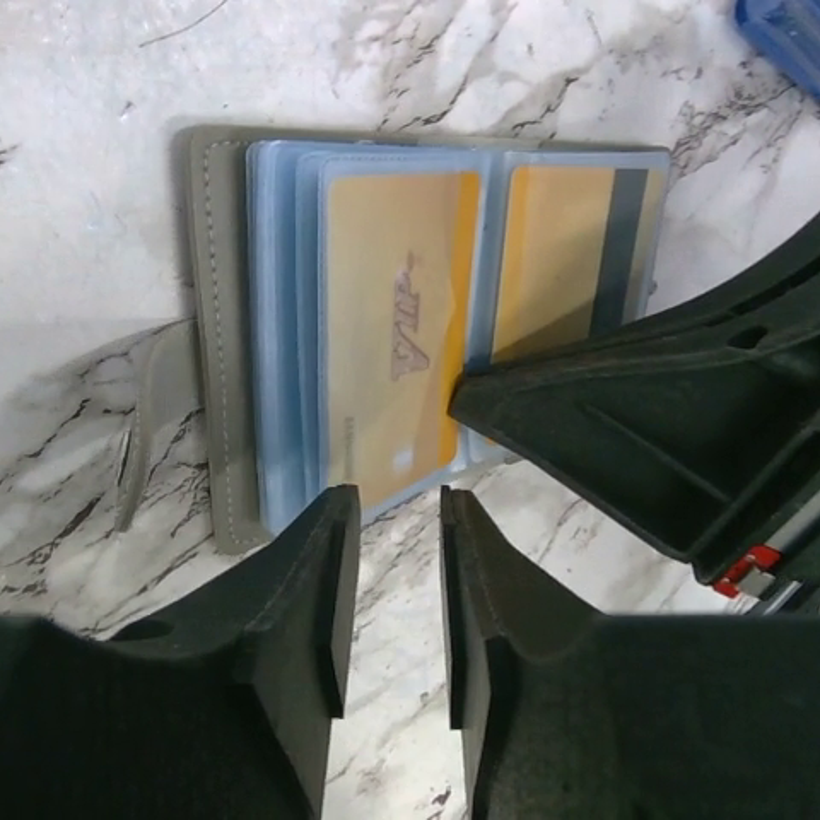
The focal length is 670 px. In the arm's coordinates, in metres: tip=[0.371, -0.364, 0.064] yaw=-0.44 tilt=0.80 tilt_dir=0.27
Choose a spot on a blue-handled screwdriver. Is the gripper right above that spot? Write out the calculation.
Blue-handled screwdriver: at (805, 35)
Going straight down, the gripper lands at: (331, 457)
Error right in the picture ≈ 0.187 m
Error up in the picture ≈ 0.110 m
Picture right, in the arm's axes = (cos(yaw), sin(yaw)) = (cos(-0.44), sin(-0.44)) = (0.905, -0.426)
Picture up, in the arm's axes = (-sin(yaw), cos(yaw)) = (0.426, 0.905)
Move = error right × picture right + error up × picture up = 0.187 × (0.905, -0.426) + 0.110 × (0.426, 0.905) = (0.216, 0.020) m
Goal = tip + move = (0.371, -0.364) + (0.216, 0.020) = (0.587, -0.344) m
Length of the move = √(0.216² + 0.020²) = 0.217 m
Lined up (within 0.02 m)? 0.217 ≥ 0.02, so no
